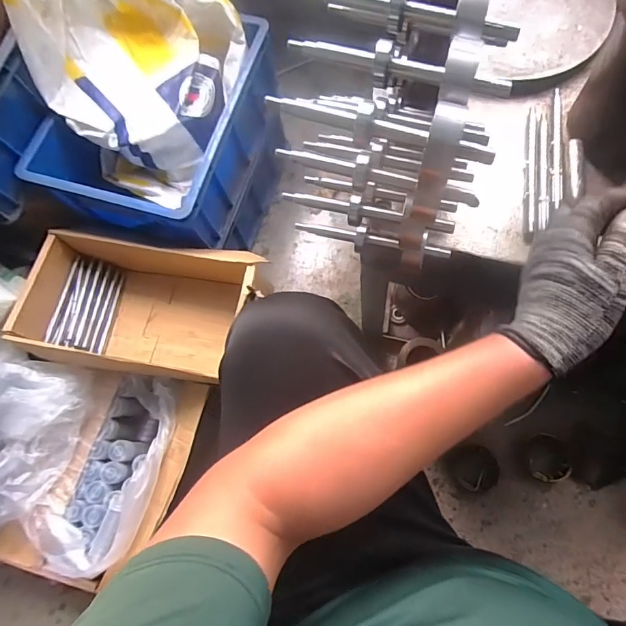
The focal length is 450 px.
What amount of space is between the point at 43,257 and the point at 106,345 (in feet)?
0.56

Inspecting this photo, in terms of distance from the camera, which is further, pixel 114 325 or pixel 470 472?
pixel 114 325

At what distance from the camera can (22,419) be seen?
762 mm

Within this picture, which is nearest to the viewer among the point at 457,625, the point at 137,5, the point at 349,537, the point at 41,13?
the point at 457,625

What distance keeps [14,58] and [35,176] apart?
163mm

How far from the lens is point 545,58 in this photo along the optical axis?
51.3 centimetres

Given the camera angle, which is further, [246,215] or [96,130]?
[246,215]

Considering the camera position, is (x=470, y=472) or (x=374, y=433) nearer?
(x=374, y=433)

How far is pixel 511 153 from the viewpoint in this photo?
0.50 m

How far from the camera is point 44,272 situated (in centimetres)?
80.8

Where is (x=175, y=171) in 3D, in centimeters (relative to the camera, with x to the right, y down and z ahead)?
(-23.9, -25.1, 85.2)

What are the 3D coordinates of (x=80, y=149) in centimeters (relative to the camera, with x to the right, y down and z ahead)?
(-39.6, -28.3, 85.2)

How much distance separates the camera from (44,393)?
75.3 centimetres

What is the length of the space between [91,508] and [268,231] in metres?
0.60

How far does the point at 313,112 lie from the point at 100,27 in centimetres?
68.5

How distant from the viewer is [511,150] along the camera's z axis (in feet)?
1.65

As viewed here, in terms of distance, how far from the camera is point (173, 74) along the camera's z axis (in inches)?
31.60

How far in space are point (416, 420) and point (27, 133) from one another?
77.0 cm

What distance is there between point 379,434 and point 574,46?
0.52 m

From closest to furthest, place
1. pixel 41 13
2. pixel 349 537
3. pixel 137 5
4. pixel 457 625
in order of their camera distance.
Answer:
pixel 457 625, pixel 349 537, pixel 41 13, pixel 137 5

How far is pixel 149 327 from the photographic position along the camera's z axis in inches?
33.54

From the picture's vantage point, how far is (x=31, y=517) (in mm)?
757

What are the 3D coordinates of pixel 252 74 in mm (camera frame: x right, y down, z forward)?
(-95, -406, 800)
